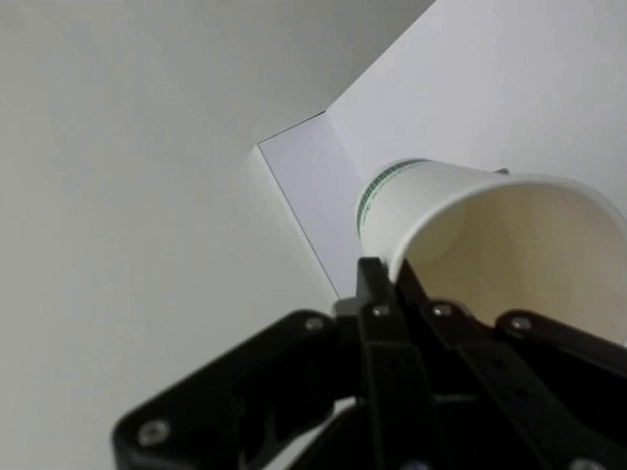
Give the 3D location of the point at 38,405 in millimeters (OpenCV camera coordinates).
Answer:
(-296, 184, 505)

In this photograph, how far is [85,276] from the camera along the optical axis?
52.7 centimetres

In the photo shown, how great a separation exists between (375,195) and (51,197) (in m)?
0.440

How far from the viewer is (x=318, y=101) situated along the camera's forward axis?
63.1 centimetres

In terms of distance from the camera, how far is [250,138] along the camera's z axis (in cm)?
60.0

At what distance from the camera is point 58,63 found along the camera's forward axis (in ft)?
1.730

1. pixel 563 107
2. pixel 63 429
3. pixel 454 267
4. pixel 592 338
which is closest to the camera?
pixel 592 338

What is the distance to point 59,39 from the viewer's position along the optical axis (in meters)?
0.528

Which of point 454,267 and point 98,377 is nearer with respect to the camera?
point 454,267

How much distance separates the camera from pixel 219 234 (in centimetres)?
58.2

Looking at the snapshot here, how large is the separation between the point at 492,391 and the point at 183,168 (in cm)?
52.8

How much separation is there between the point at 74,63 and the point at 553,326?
0.570 m

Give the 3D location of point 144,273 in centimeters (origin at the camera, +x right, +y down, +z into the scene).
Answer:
(-19.7, 4.4, 55.0)

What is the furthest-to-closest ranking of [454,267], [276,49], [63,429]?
1. [276,49]
2. [63,429]
3. [454,267]

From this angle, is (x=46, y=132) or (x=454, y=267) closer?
(x=454, y=267)

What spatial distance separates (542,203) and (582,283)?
0.034 metres

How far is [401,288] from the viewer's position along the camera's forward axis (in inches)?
5.71

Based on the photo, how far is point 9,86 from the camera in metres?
0.509

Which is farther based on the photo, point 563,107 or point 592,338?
point 563,107

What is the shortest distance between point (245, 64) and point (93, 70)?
0.178 metres

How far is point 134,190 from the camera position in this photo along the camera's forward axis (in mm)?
550

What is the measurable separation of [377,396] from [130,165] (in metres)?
0.525

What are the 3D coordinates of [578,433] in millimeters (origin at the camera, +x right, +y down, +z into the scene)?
(42, 31, 77)
